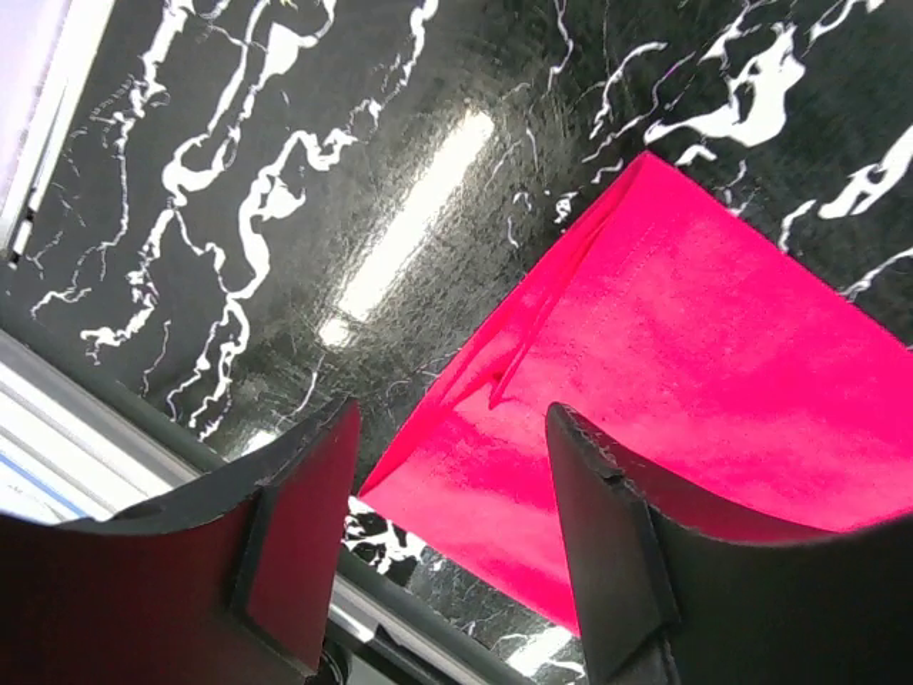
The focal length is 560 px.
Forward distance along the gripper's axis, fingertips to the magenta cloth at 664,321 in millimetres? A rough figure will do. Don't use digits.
seventy-eight millimetres
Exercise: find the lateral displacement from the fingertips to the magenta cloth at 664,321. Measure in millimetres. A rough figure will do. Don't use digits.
eighty-eight millimetres to the right
